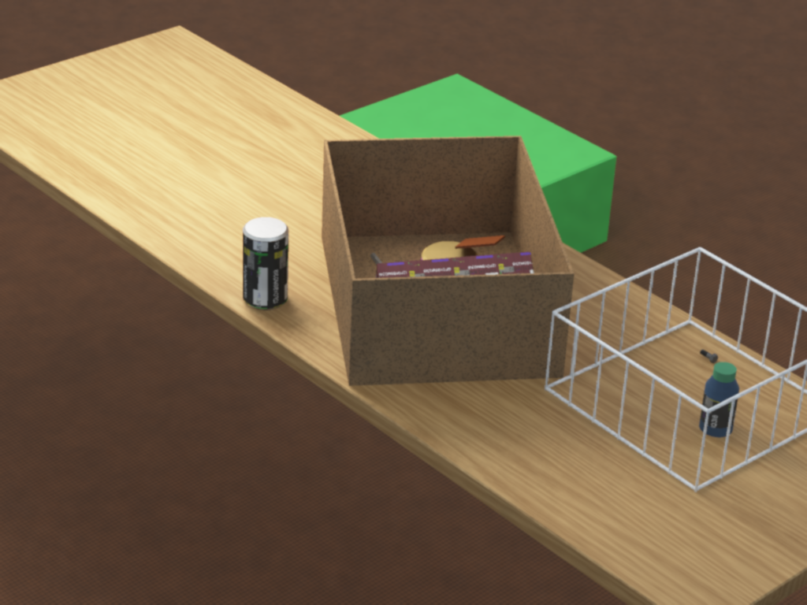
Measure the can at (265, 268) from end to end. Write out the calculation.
True size ≈ 13.4 cm
Endpoints: (265, 217), (265, 309)
Apparent size = 309 - 217 = 92 px
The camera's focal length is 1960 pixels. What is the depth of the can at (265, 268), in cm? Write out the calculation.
Distance from the camera = focal length · true size / apparent size = 1960 · 13.4 / 92 = 285.5 cm
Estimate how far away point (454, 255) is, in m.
2.922
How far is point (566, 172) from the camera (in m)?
4.448
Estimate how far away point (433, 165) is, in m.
2.975
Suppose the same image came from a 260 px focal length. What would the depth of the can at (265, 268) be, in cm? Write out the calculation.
Distance from the camera = focal length · true size / apparent size = 260 · 13.4 / 92 = 37.9 cm
